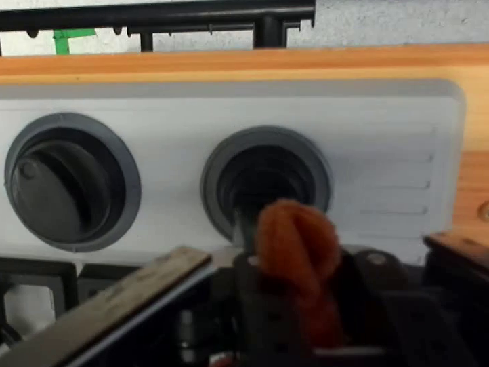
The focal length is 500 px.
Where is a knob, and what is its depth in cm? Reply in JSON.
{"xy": [269, 166], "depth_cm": 17.7}
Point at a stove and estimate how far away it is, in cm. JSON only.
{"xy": [164, 166], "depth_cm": 19.2}
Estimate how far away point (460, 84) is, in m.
0.174
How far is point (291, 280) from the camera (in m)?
0.120
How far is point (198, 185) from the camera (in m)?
0.191
